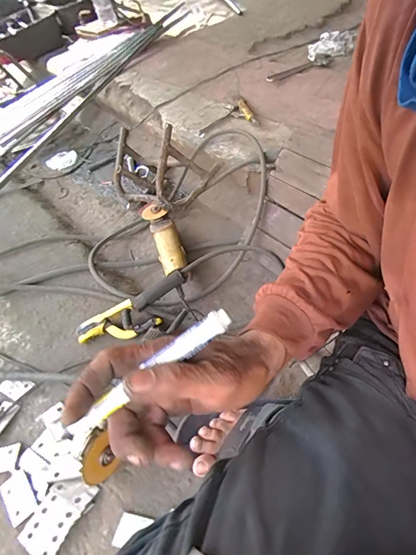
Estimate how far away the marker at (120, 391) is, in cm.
23.4
